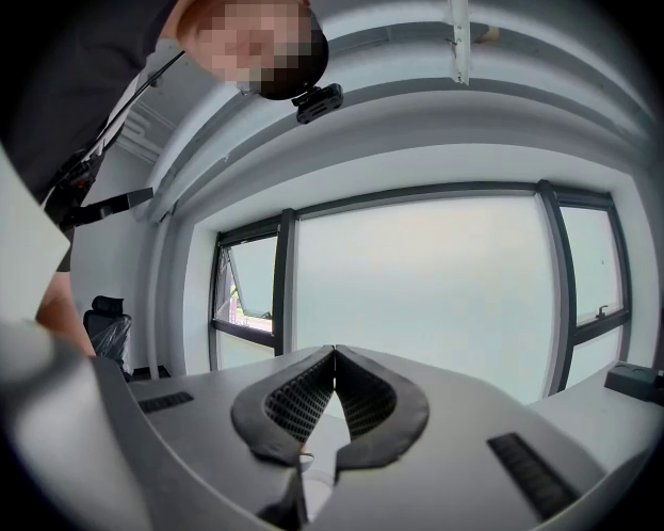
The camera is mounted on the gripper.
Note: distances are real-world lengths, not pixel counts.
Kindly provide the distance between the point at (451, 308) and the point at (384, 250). 18in
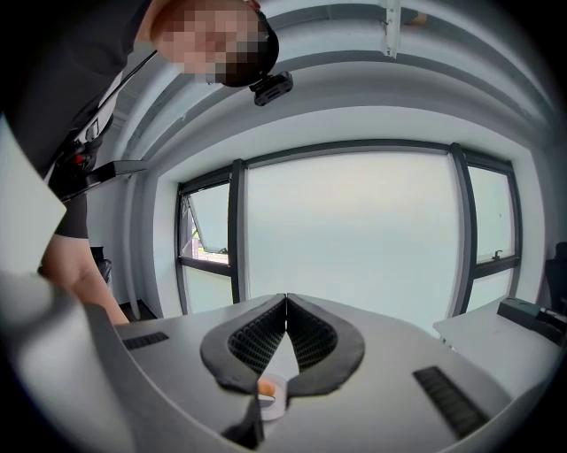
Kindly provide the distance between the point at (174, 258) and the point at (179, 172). 35in
